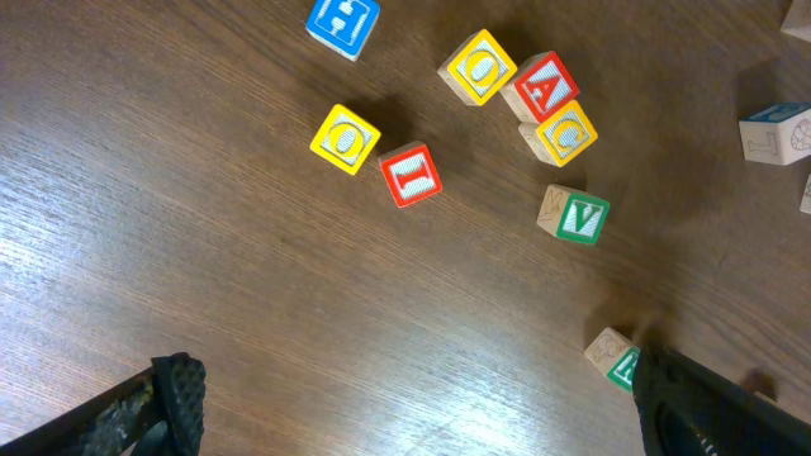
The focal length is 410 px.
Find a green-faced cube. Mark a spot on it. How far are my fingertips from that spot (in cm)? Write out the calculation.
Where the fingertips would meet: at (402, 374), depth ≈ 9.5 cm
Green-faced cube: at (573, 214), depth ≈ 26.3 cm
Ahead = object depth - fingertip depth = 26.3 - 9.5 = 16.8 cm
Right of the fingertips ≈ 10.8 cm
Down from the fingertips ≈ -4.3 cm
Distance = √(ahead² + right² + down²) = √(16.8² + 10.8² + (-4.3)²) = 20.4 cm
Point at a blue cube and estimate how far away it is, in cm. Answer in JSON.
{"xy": [342, 20], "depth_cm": 21.7}
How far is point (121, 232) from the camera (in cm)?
26.7
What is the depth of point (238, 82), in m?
0.249
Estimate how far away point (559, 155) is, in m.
0.251
